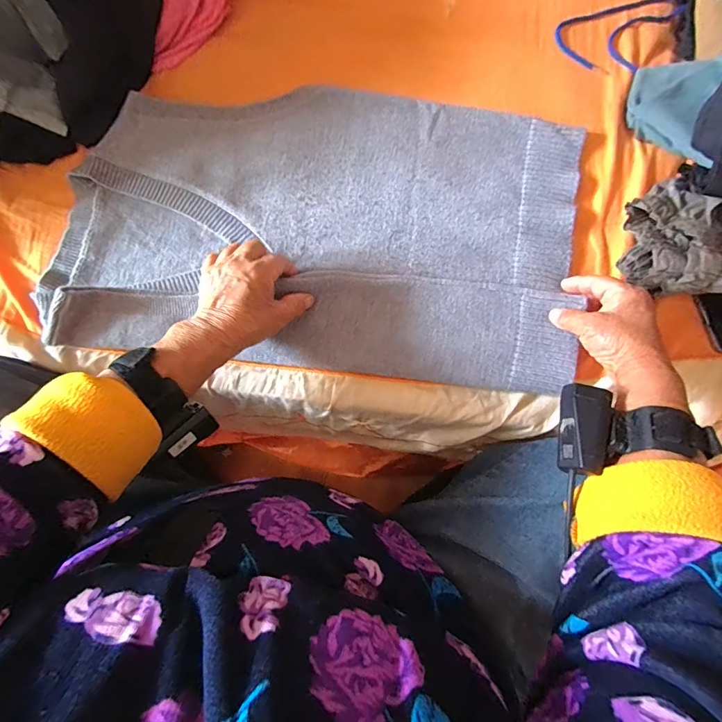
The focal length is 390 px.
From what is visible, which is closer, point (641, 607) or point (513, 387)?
point (641, 607)

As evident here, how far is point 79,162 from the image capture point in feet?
1.473

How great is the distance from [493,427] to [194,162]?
1.493ft

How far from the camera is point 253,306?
0.356 m

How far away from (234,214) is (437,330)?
0.863 ft

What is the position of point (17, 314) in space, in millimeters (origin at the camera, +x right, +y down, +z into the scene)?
(-369, -49, 417)

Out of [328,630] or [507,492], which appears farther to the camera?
[507,492]

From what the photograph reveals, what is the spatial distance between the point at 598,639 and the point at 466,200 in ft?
1.342

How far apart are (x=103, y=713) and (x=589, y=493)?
1.033 ft

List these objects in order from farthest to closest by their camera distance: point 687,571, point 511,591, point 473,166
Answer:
1. point 473,166
2. point 511,591
3. point 687,571

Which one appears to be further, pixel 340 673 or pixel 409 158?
pixel 409 158

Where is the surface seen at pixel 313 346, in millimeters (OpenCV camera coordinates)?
(-51, -15, 415)

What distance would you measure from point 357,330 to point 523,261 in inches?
7.97

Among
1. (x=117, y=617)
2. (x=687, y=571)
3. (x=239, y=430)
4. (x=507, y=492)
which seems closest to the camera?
(x=117, y=617)

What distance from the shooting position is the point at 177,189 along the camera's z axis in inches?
17.54

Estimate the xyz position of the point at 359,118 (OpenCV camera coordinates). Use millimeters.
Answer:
(-2, -295, 473)

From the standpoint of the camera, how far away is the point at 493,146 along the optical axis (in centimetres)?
46.3

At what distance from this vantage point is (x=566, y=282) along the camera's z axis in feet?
1.370

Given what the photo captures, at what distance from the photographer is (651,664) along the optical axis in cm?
19.9

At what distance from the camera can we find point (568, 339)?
15.77 inches

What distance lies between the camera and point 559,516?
324 millimetres

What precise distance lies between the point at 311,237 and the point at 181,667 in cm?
38.5

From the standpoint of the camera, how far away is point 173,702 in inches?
6.28
